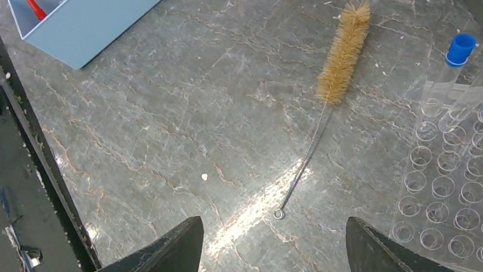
Operator: If this photo were printed on thin paper and viewed from the printed side, on which side would the blue bin located at (82, 23) be: left or right?
Robot: Left
Operator: Bucketing x into two bins where bin 0 is the right half, which does the part of the blue bin located at (82, 23) fall in, column 1 or column 0?
Robot: Column 1
